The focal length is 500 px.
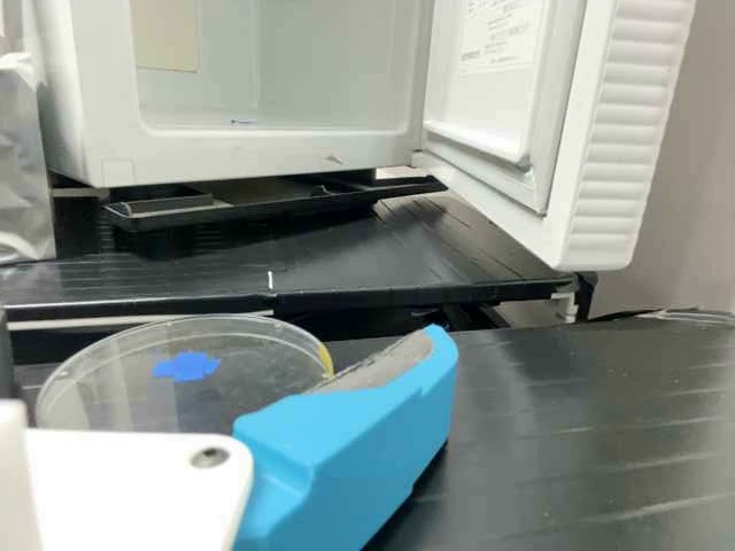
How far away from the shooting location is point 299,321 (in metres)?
0.28

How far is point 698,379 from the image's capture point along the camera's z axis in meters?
0.19

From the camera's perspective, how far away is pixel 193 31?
58.5cm

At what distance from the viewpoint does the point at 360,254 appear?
346 mm

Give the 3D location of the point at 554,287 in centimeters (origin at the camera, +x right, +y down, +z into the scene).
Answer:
(11.3, 0.8, 31.2)

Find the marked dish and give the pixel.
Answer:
[184, 372]

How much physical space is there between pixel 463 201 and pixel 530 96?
27.8 centimetres

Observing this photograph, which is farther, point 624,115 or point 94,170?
point 94,170

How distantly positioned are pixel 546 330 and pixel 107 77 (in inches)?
11.41

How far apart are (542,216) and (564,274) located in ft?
0.33

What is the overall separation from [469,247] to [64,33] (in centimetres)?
28.7

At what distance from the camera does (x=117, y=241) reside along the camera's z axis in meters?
0.35

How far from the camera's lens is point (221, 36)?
605 mm

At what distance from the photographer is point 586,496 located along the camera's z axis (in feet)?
0.44

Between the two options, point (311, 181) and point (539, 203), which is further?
point (311, 181)

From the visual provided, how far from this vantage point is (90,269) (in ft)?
0.99

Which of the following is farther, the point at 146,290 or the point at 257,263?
the point at 257,263

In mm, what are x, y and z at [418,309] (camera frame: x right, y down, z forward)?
(28, 21, 299)
